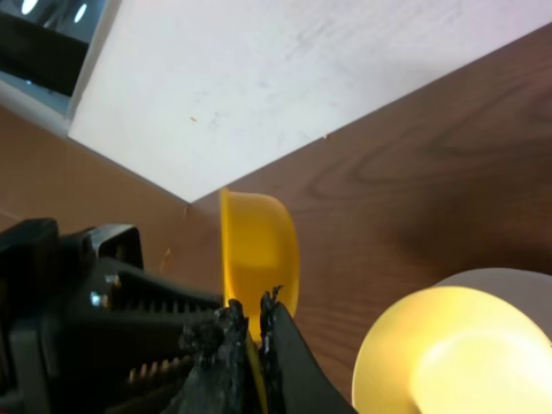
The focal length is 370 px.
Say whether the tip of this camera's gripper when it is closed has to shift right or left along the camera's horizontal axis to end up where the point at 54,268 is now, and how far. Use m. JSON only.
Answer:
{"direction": "left", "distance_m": 0.081}

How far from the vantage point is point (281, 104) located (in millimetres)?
572

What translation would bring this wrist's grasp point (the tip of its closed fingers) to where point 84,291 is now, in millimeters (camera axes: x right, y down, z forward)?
(-61, -4, 36)

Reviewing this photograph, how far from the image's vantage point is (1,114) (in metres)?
0.795

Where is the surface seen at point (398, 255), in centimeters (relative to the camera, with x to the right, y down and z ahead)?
(12.0, 4.9, 38.2)

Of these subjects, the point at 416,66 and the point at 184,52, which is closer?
the point at 416,66

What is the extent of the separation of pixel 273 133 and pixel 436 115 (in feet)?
0.907

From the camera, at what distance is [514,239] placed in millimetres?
304

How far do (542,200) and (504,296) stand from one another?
0.329ft

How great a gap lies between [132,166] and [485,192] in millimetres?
782

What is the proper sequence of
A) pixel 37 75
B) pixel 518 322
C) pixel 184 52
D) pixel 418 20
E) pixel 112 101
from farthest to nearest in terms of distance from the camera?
pixel 37 75 > pixel 112 101 > pixel 184 52 > pixel 418 20 > pixel 518 322

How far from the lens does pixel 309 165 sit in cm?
60.1

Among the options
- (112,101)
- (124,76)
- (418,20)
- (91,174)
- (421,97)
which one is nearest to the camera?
(418,20)

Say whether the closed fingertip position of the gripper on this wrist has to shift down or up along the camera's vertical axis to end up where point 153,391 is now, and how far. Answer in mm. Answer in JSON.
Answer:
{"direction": "down", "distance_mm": 35}

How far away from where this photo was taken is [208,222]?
2.714 feet

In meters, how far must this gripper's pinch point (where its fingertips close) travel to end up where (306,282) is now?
0.383

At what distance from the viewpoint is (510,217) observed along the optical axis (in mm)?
315

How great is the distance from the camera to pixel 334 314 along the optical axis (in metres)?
0.409

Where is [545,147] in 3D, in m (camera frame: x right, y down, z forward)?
(0.219, -0.048, 0.322)

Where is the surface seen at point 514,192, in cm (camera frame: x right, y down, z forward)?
(19.6, -1.2, 32.3)

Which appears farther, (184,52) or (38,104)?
(38,104)

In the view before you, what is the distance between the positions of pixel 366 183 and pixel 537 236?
206 mm

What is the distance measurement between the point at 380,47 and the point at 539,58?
154 millimetres

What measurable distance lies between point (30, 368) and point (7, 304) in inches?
0.86

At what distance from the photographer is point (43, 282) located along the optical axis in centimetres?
13.2

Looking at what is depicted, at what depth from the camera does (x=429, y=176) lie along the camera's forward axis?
40.1 centimetres

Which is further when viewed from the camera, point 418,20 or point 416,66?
point 416,66
